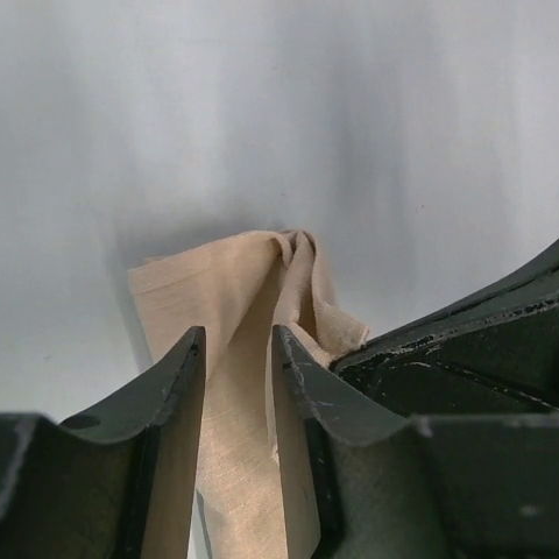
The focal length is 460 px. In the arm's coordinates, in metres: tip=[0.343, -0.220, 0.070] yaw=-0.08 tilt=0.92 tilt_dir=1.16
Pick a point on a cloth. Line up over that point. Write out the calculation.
Cloth: pixel (216, 280)
Where the gripper would land: (191, 321)
Gap right in the picture ≈ 0.011 m
Gap up in the picture ≈ 0.018 m
Picture right, in the arm's axes = (cos(yaw), sin(yaw)) = (cos(-0.08), sin(-0.08)) = (0.997, -0.080)
Picture up, in the arm's axes = (-sin(yaw), cos(yaw)) = (0.080, 0.997)
Move = gap right × picture right + gap up × picture up = 0.011 × (0.997, -0.080) + 0.018 × (0.080, 0.997) = (0.012, 0.017) m
Goal = tip + move = (0.343, -0.220) + (0.012, 0.017) = (0.355, -0.203) m
Length of the move = √(0.012² + 0.017²) = 0.021 m
Lined up before moving (within 0.02 m)? 0.021 ≥ 0.02, so no
